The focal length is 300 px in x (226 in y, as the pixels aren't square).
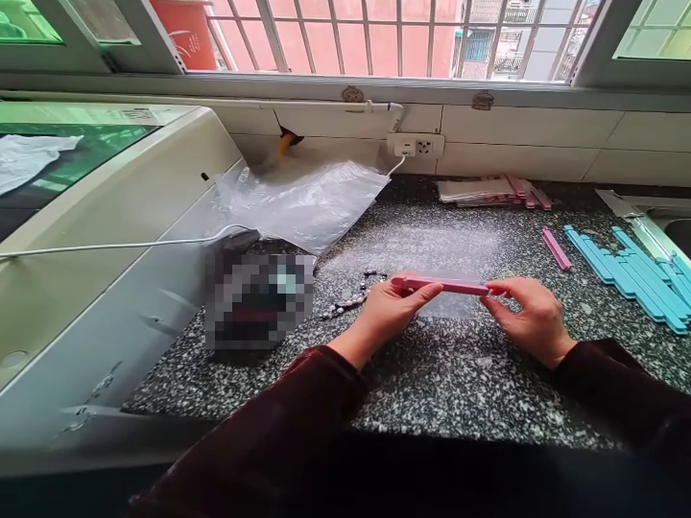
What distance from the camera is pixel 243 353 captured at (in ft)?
1.36

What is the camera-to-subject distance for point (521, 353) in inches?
13.40

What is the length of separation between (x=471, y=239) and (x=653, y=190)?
48.1cm

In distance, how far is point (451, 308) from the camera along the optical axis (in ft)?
1.32

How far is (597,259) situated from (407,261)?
0.981 ft

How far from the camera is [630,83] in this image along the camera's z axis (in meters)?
0.39

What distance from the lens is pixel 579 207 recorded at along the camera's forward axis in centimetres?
50.8

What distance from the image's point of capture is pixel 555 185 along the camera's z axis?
0.57m

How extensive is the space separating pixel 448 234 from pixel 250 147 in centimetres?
47.9

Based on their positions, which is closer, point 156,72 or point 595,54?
point 595,54

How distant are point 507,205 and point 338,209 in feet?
1.08

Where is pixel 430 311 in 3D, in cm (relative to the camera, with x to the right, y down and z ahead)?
(11.3, 9.1, 40.3)

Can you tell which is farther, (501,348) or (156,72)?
(156,72)

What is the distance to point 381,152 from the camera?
0.60 m

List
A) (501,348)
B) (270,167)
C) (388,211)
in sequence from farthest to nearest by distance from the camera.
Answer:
(270,167), (388,211), (501,348)

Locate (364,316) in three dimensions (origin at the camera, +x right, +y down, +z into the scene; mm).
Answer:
(22, 79, 339)

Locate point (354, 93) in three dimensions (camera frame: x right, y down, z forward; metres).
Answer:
(0.013, -0.402, 0.515)

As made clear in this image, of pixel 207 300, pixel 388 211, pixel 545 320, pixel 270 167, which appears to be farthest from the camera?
pixel 270 167

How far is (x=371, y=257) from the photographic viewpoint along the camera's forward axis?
491mm

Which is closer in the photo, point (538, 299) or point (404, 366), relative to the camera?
point (538, 299)

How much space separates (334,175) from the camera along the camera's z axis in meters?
0.54

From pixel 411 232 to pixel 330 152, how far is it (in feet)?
1.02

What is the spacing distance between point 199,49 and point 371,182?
3.033ft
